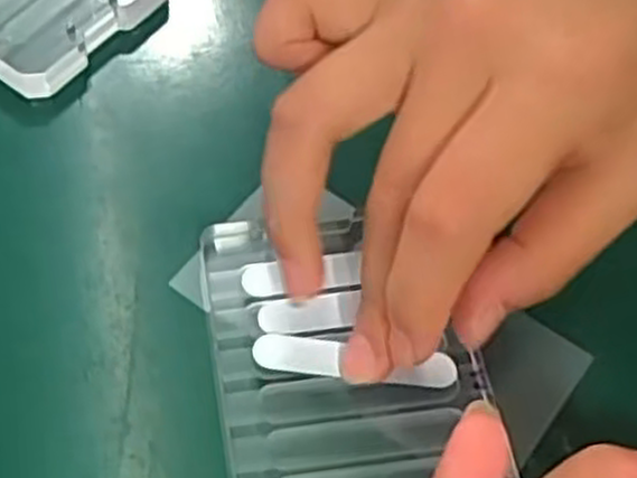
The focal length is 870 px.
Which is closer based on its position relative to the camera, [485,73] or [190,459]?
[485,73]

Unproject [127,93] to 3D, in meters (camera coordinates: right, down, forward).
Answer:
(-0.064, -0.048, 0.284)

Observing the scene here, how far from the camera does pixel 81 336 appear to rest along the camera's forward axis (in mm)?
236

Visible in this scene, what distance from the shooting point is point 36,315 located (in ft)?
0.78

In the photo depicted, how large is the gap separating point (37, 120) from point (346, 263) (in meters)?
0.12

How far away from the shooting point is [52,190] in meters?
0.26

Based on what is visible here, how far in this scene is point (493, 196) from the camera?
0.19m

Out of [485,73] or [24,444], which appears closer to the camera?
[485,73]

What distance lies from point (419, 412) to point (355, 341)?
0.078 ft

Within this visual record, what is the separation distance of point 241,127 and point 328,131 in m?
0.08

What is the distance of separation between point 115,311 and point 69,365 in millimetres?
20

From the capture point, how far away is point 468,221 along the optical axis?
185 mm

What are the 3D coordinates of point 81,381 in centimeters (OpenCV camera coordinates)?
(-6.5, 3.9, 23.0)

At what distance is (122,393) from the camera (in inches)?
9.01

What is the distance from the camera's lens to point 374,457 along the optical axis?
8.50 inches

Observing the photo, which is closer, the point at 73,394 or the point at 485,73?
the point at 485,73

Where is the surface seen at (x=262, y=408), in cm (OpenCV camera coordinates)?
(-1.5, 4.3, 22.0)

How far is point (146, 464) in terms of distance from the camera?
0.721 ft

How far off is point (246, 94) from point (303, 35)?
0.243ft

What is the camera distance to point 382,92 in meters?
0.21

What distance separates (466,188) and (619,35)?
48 millimetres
